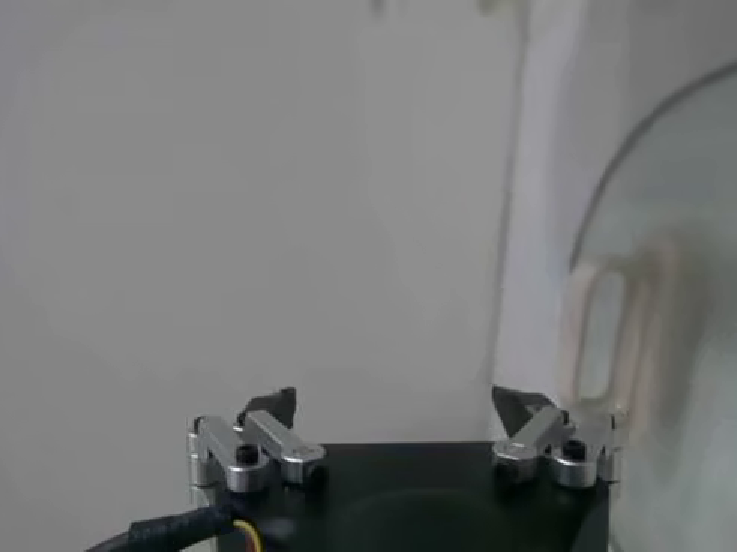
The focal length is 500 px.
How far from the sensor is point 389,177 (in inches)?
23.31

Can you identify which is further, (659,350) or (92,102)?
(92,102)

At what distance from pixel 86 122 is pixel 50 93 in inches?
1.96

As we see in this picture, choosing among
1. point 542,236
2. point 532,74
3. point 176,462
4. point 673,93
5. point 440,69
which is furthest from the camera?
point 176,462

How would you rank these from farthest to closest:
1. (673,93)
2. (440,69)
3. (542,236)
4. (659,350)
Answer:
(440,69) → (542,236) → (673,93) → (659,350)

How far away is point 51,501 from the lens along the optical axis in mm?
632

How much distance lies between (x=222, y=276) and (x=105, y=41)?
29.6 cm

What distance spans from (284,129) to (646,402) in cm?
46.6

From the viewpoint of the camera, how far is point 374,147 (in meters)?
0.587

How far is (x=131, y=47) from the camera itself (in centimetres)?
56.2

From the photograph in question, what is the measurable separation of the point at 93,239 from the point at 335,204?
0.293m

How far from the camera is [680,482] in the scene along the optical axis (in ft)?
0.874

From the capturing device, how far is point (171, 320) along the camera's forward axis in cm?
60.5

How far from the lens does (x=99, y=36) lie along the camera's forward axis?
55.9cm

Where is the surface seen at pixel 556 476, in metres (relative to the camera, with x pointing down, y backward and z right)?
(0.065, -0.158, 0.061)

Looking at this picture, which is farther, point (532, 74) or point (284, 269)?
point (284, 269)

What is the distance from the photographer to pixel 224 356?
61.4 centimetres

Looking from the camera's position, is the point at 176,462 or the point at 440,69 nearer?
the point at 440,69

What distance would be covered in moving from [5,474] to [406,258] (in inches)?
22.99

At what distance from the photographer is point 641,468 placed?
0.985 ft

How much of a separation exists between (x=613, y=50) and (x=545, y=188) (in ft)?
0.456

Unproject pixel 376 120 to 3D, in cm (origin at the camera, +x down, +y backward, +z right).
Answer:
(-18.2, -58.3, 0.9)

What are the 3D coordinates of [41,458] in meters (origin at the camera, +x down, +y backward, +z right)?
(0.234, -0.623, -0.420)
